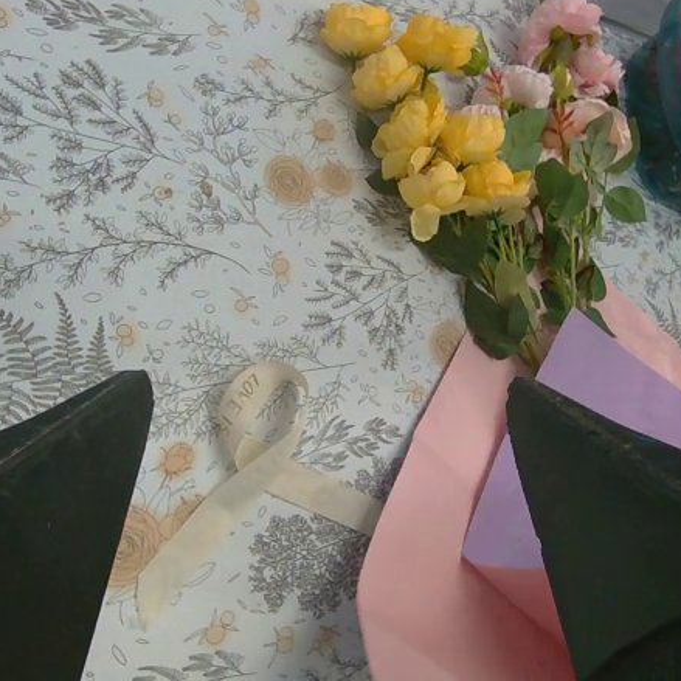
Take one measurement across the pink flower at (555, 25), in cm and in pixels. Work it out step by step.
Real size: about 7.7 cm
Endpoints: (519, 41), (600, 7)
Size in pixels = sqrt((600 - 519)^2 + (41 - 7)^2) = 88 px
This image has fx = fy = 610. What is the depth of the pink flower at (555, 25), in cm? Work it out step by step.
Distance = focal length * real size / size in pixels = 610 * 7.7 / 88 = 53.4 cm
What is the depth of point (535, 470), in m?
0.128
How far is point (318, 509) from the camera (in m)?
0.408
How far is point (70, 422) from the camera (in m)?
0.105
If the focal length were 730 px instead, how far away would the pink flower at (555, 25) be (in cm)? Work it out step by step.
Distance = focal length * real size / size in pixels = 730 * 7.7 / 88 = 63.9 cm
